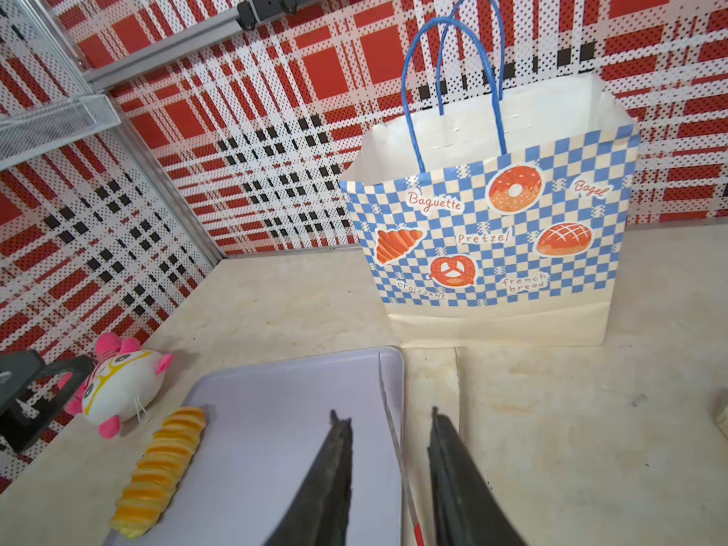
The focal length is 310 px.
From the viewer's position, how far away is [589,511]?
0.283 m

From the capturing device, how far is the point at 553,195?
279 millimetres

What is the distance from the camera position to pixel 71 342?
69.9 centimetres

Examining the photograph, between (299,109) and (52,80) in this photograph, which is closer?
(299,109)

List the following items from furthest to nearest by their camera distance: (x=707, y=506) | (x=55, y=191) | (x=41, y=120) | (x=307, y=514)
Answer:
1. (x=55, y=191)
2. (x=41, y=120)
3. (x=707, y=506)
4. (x=307, y=514)

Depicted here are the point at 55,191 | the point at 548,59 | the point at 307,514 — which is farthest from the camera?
the point at 55,191

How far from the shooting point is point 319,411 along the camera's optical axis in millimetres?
460

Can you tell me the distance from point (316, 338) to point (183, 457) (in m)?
0.238

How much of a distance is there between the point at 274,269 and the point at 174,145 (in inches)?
14.13

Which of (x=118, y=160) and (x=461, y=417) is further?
(x=118, y=160)

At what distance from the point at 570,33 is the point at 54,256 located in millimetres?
990

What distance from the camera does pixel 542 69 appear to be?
46.0 cm

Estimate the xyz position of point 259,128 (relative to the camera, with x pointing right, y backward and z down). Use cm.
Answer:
(-22.0, -68.8, -29.1)

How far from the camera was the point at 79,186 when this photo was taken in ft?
2.340

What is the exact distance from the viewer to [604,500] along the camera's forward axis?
0.928 ft

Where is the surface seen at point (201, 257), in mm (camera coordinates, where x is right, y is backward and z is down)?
(-469, -961, -45)

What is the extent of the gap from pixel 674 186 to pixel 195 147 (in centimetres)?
96.8

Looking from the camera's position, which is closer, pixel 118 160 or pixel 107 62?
pixel 107 62

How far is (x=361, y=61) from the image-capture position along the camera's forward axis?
538 mm

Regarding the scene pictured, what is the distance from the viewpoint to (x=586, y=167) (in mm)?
258

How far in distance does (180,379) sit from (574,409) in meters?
0.643

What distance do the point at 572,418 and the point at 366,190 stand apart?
0.331 meters

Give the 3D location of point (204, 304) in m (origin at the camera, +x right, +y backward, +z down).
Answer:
(-0.379, -0.794, 0.069)
